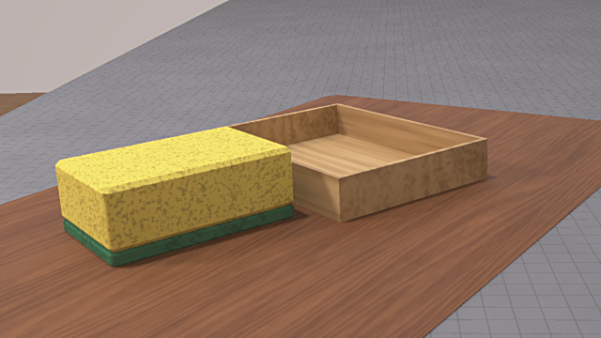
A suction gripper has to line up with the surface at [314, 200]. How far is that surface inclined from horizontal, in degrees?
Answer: approximately 90 degrees
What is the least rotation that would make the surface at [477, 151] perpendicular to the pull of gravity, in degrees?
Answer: approximately 90 degrees
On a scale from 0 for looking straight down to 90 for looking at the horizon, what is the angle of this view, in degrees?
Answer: approximately 73 degrees
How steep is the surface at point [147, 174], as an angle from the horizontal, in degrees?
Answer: approximately 2 degrees
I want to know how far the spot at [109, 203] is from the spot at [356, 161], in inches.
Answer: approximately 7 in
